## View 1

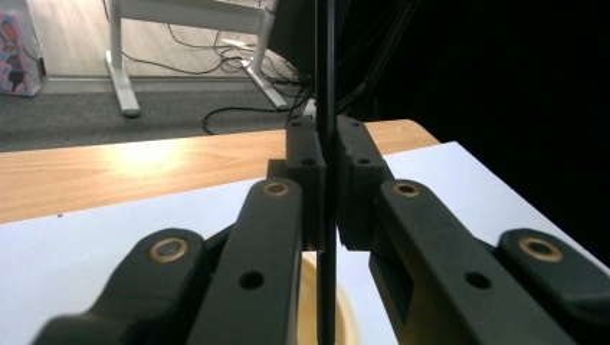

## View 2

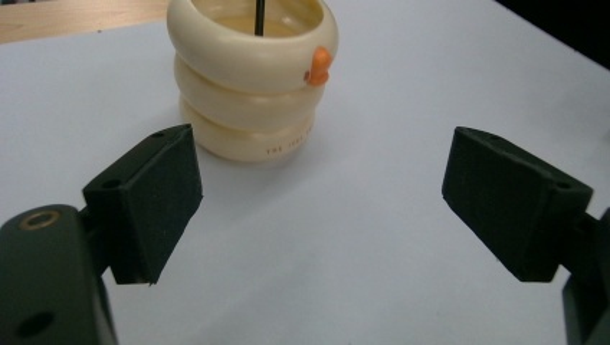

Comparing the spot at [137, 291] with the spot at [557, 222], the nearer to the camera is the spot at [557, 222].
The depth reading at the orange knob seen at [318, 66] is 0.17 metres.
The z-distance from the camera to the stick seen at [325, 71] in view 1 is 0.09 metres.
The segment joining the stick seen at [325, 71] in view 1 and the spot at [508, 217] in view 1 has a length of 0.47 metres.
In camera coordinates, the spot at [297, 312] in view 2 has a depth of 0.18 metres.
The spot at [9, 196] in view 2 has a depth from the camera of 0.18 metres.
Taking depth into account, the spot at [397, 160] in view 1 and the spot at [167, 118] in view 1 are 1.22 metres apart.
